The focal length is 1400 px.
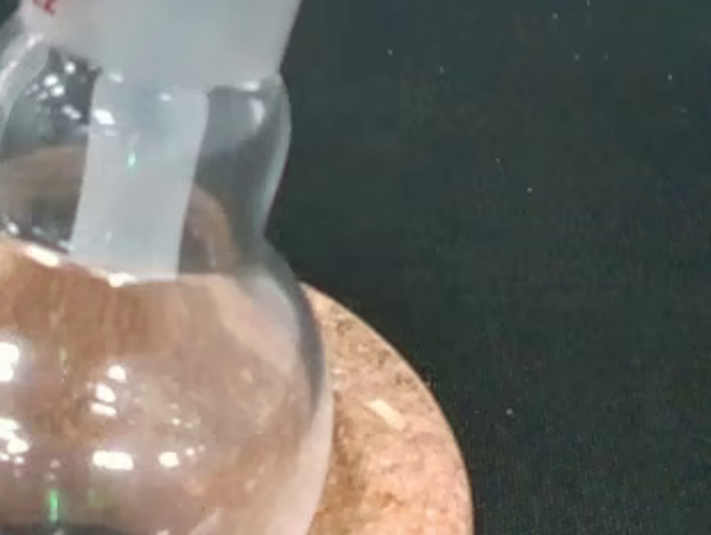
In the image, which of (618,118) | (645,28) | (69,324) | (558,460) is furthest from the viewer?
(645,28)

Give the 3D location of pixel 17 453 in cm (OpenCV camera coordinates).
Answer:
(-2.7, 1.5, 11.1)

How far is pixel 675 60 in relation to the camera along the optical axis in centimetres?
30.8

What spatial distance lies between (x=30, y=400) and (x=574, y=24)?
229 millimetres

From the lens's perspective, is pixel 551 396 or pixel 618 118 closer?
pixel 551 396

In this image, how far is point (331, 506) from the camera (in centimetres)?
12.9

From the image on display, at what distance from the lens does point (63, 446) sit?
0.368 feet

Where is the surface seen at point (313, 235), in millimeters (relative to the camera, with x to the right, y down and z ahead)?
(-7, -5, 225)

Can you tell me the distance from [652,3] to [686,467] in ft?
0.565

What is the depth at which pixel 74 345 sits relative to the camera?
11.3cm

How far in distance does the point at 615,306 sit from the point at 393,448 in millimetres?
94

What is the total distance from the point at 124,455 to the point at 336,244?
113mm

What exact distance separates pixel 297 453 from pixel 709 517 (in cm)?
8.0

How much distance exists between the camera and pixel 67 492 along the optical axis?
112 mm

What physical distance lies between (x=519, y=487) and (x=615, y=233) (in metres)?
0.072

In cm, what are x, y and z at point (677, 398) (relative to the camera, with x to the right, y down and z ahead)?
(4.5, 1.8, 20.4)

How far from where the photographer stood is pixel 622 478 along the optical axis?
0.614 ft

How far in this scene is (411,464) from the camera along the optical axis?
0.134 meters

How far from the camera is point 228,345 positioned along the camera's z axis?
119 millimetres

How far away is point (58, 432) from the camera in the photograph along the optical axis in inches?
4.42

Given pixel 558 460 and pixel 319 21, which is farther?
pixel 319 21

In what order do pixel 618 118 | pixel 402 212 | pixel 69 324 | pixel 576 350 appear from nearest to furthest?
pixel 69 324, pixel 576 350, pixel 402 212, pixel 618 118
